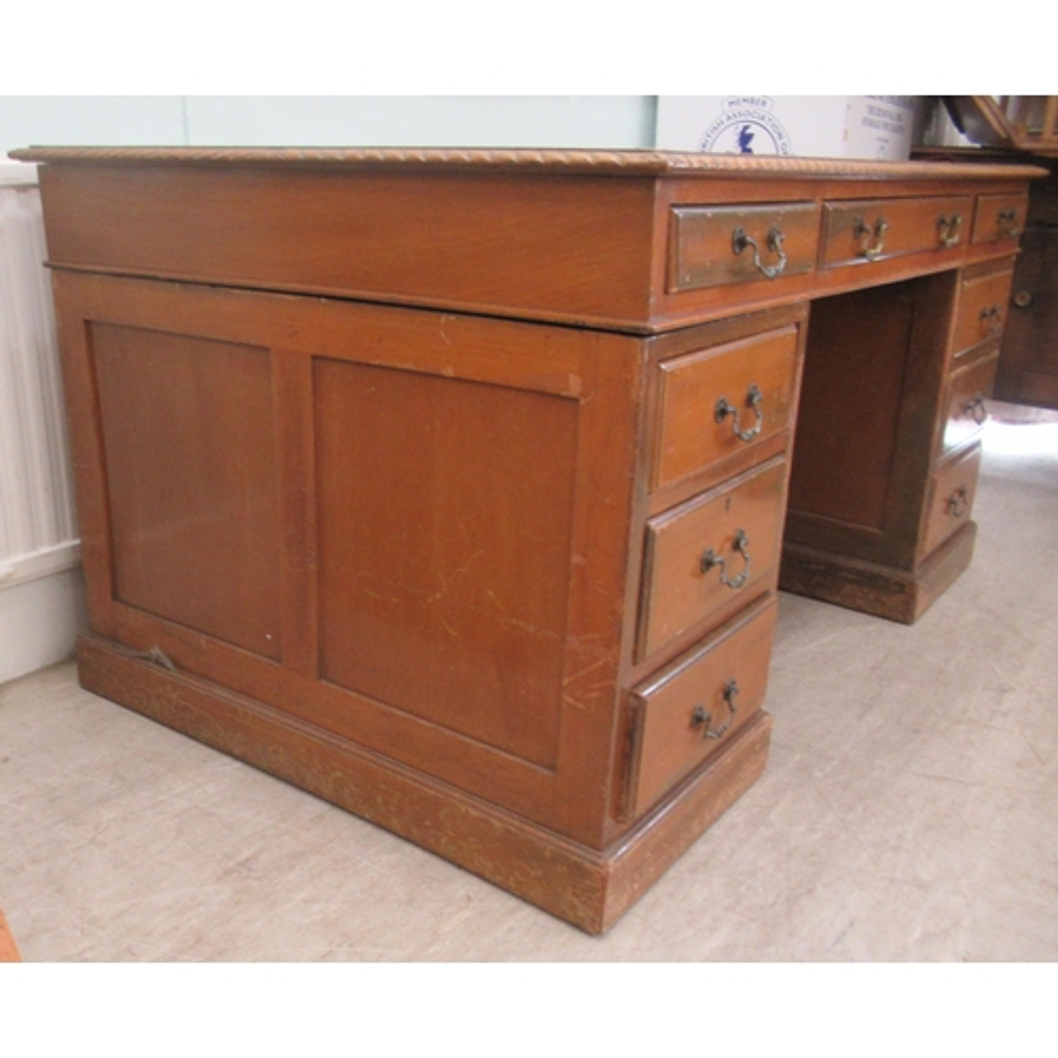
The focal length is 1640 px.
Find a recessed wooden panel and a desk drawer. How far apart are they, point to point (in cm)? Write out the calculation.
Recessed wooden panel: pixel (447, 546), depth ≈ 185.0 cm
Desk drawer: pixel (697, 705), depth ≈ 192.2 cm
Gap in the image plane ≈ 34.4 cm
Depth gap = 192.2 - 185.0 = 7.2 cm
Straight-line distance = √(gap in the image plane² + depth gap²) = √(34.4² + 7.2²) = 35.1 cm
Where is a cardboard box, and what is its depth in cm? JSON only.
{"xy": [790, 125], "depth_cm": 295.9}
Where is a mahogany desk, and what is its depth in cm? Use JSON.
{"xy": [515, 462], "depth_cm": 177.2}
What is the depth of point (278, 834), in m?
1.970
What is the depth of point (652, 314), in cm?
163.5
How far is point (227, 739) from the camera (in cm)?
213.0
